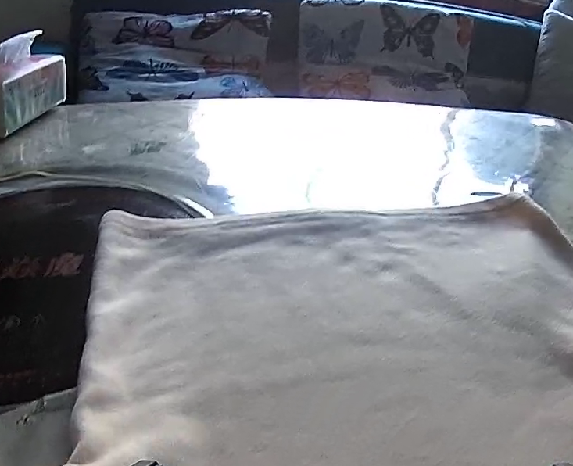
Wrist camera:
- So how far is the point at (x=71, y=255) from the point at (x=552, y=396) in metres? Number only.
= 0.265
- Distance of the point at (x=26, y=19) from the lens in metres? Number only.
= 1.842
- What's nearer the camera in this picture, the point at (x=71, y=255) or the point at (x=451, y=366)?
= point at (x=451, y=366)
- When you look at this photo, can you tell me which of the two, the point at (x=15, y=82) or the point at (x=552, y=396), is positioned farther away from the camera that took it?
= point at (x=15, y=82)
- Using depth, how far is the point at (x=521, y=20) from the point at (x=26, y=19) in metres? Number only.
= 1.834
